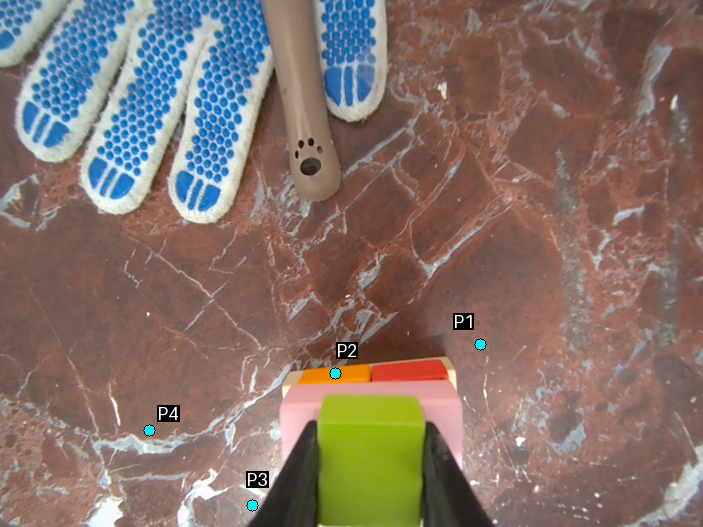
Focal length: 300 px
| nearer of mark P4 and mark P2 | Mark P2. |
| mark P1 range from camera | 138 mm. |
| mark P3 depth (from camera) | 151 mm. |
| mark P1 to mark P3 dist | 135 mm. |
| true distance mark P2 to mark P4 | 104 mm. |
